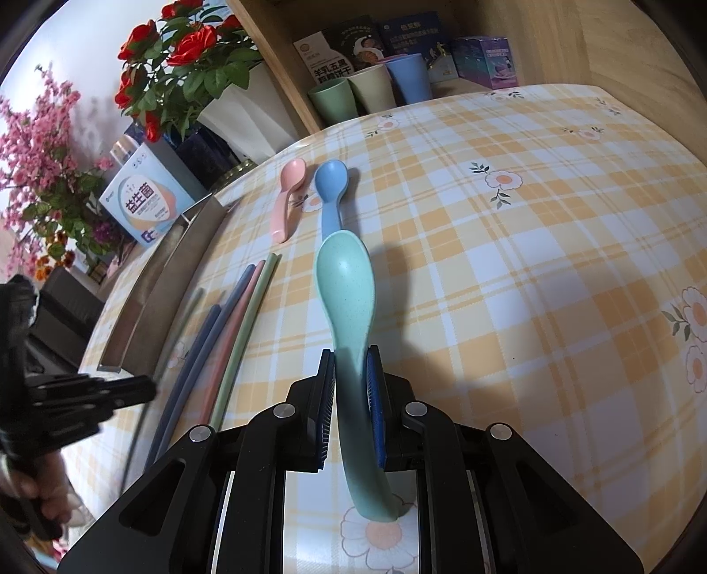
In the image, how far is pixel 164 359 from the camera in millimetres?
220

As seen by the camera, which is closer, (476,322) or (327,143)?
(476,322)

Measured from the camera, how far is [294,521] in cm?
9.6

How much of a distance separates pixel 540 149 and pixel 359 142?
229mm

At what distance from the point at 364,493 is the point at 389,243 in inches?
5.90

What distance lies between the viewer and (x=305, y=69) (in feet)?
1.342

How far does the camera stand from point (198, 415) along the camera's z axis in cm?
16.0

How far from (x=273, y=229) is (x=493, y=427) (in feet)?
0.751

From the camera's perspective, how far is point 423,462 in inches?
2.49

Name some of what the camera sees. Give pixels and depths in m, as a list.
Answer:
- teal spoon (347, 283): 0.144 m

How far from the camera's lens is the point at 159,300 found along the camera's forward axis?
23.9 centimetres

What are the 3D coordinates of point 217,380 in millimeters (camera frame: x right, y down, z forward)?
(-94, 62, 171)

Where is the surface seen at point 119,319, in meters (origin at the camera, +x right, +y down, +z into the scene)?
(-0.284, 0.032, 0.249)

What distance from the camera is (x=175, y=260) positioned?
0.872 feet

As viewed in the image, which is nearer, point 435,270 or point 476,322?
point 476,322

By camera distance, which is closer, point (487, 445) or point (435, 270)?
point (487, 445)

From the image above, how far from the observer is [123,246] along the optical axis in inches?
31.85

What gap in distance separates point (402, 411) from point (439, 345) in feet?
0.186
